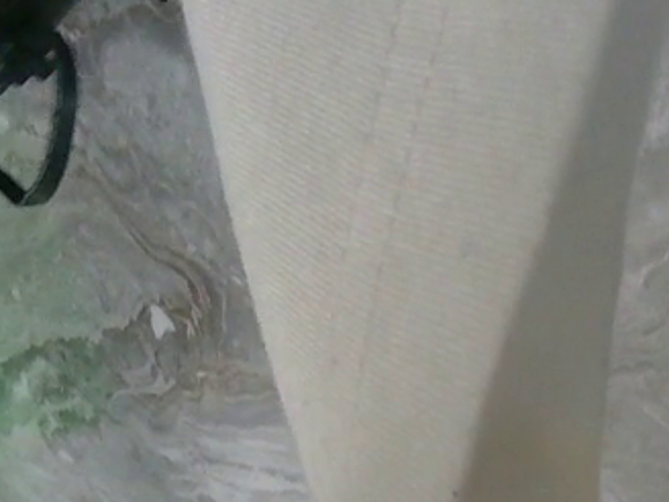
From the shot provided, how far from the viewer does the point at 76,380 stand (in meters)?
0.50

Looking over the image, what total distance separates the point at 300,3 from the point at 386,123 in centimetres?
1.3

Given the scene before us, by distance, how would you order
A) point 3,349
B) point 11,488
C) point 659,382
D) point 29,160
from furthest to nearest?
1. point 11,488
2. point 3,349
3. point 29,160
4. point 659,382

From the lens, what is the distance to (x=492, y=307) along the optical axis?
65 millimetres

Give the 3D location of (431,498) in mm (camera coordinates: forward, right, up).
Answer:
(69, 9, -22)

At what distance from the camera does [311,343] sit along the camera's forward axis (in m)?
0.07

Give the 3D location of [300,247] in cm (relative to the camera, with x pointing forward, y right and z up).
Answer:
(7.3, -0.3, 0.0)

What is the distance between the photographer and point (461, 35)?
0.06 metres

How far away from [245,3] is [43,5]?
0.604 feet

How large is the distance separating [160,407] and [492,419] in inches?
15.08

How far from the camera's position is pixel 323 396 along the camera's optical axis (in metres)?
0.07

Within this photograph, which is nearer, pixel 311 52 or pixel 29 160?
pixel 311 52

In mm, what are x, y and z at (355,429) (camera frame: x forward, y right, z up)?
(73, 2, -17)

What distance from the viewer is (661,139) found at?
19.9 cm

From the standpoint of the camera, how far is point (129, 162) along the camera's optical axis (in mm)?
392

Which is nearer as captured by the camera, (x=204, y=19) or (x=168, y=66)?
(x=204, y=19)

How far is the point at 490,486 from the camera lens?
0.07m

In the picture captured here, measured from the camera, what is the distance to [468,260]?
6.5 cm

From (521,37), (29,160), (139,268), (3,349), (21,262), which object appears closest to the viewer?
(521,37)

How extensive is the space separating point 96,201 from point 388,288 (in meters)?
0.38
